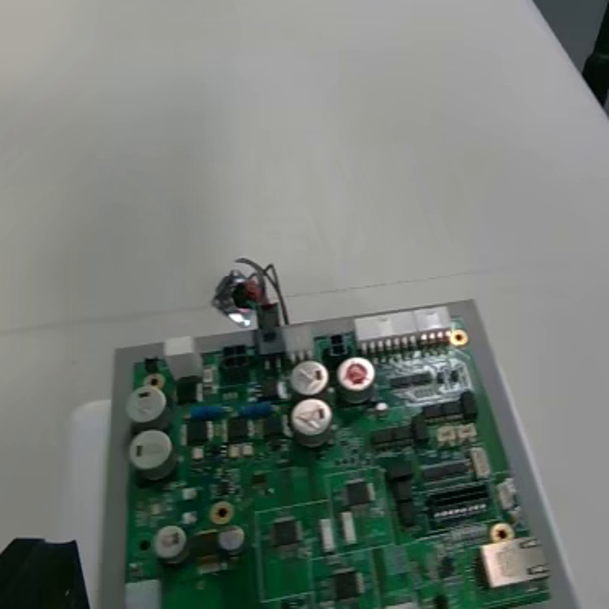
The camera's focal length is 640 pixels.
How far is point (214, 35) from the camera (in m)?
0.776
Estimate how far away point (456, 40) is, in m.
0.791
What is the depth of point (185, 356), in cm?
30.3
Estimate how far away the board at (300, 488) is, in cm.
28.5
